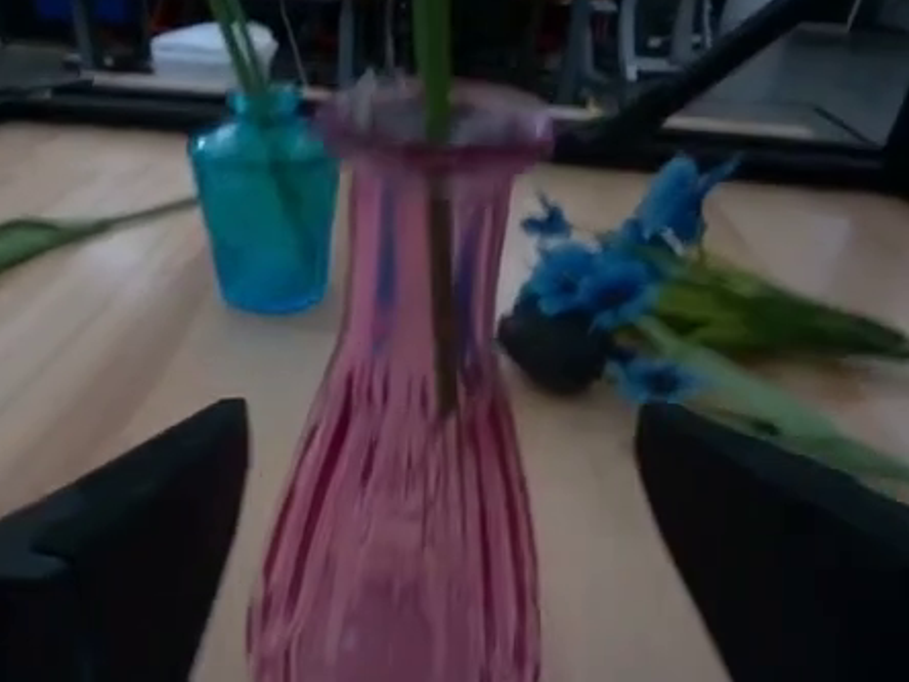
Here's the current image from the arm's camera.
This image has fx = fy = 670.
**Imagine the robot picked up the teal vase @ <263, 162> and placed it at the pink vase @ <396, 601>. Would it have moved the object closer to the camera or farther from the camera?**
Closer.

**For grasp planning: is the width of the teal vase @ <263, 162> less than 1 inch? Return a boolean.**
False

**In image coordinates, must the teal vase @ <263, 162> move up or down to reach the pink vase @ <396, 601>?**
Down.

